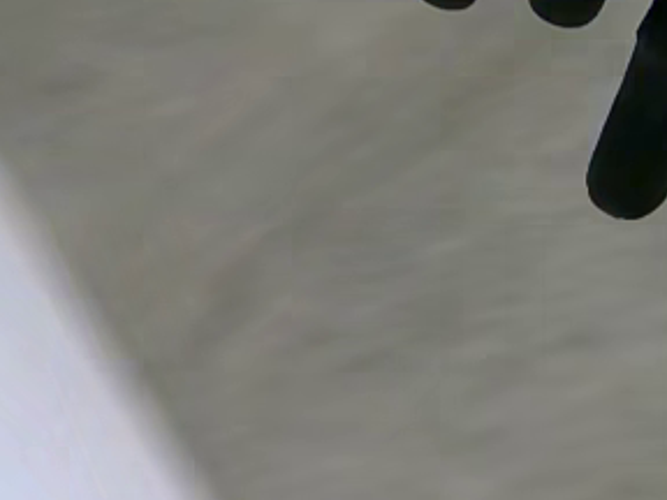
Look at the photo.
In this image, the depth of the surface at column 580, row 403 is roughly 60.0 cm.
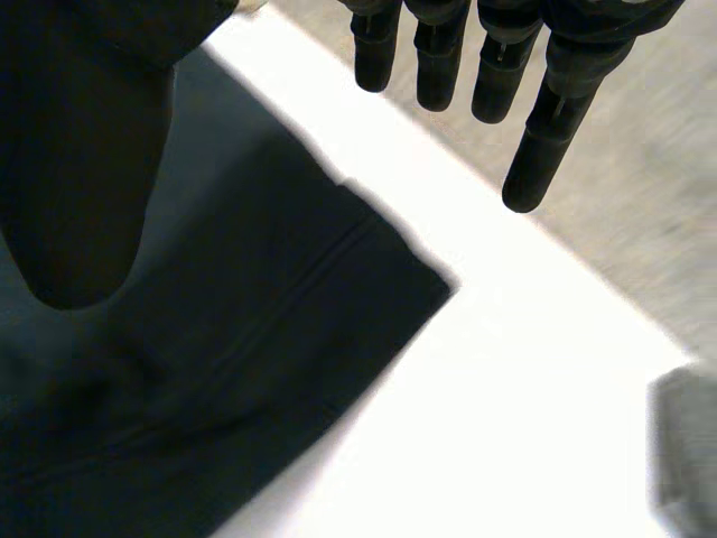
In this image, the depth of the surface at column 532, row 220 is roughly 62.8 cm.
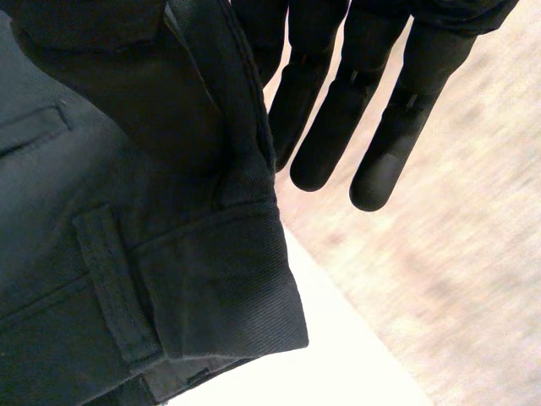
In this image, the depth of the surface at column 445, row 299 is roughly 58.1 cm.
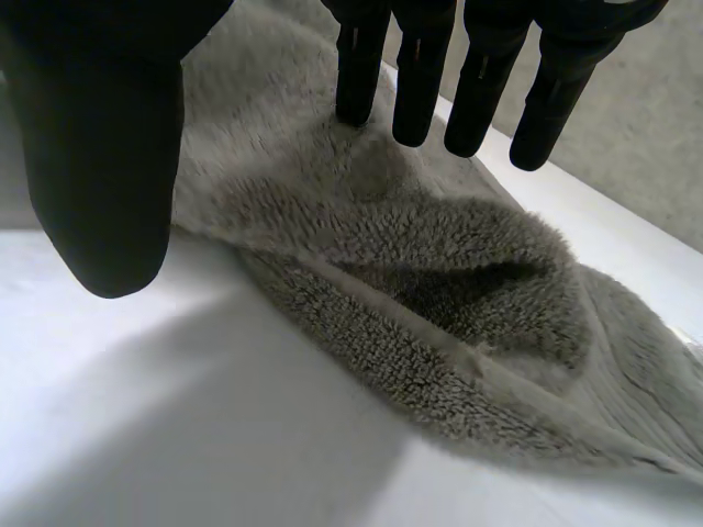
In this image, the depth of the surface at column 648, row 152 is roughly 54.3 cm.
